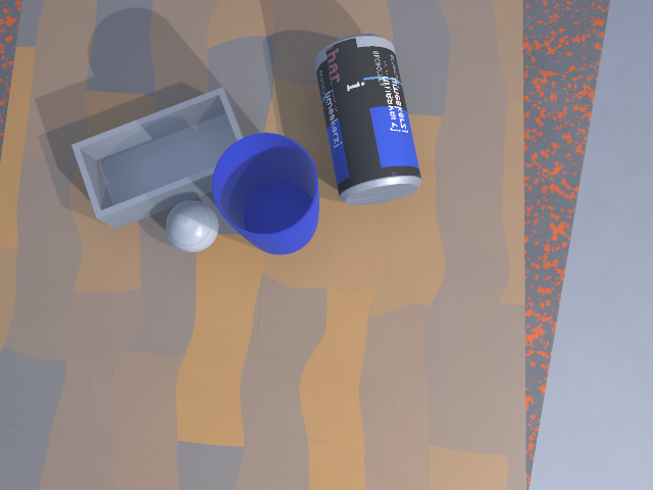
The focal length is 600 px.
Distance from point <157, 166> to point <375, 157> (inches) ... 8
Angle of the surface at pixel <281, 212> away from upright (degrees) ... 90
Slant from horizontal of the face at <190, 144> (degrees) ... 0
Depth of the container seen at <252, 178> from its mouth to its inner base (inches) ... 4
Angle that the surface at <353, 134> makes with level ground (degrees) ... 28
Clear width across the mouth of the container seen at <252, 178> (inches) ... 3
